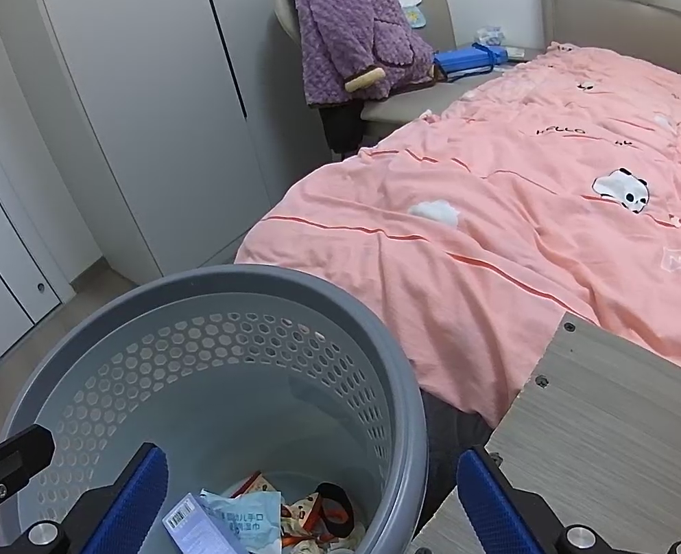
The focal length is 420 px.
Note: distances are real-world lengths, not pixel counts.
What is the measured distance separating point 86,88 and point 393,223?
3.072ft

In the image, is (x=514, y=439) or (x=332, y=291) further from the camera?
(x=332, y=291)

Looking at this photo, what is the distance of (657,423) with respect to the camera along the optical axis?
0.565 feet

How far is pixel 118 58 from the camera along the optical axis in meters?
0.938

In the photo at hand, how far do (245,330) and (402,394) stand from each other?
15.7 centimetres

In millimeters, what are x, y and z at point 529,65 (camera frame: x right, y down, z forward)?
(719, -826, 1351)

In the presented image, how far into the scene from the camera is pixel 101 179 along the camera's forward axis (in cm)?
112.4

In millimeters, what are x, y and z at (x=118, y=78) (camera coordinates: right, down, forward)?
(-595, -575, 961)

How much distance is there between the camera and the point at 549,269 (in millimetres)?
410

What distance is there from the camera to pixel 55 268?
1455mm

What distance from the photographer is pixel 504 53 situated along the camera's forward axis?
149.1 centimetres

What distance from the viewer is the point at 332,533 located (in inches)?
13.38

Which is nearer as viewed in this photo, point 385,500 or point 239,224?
point 385,500

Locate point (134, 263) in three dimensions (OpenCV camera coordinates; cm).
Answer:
(-72.5, -6.6, 137.2)

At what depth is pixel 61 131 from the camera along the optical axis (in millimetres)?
1085

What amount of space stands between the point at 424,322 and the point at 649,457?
0.275m

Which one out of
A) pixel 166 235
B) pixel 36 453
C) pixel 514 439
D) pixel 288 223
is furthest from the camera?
pixel 166 235

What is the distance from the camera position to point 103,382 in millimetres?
279

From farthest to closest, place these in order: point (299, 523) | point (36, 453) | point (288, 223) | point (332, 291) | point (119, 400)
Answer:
1. point (288, 223)
2. point (299, 523)
3. point (119, 400)
4. point (332, 291)
5. point (36, 453)

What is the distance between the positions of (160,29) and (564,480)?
4.371 feet

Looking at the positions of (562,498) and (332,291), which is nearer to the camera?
(562,498)

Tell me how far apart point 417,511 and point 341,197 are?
499 mm

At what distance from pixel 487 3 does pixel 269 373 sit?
2.391 m
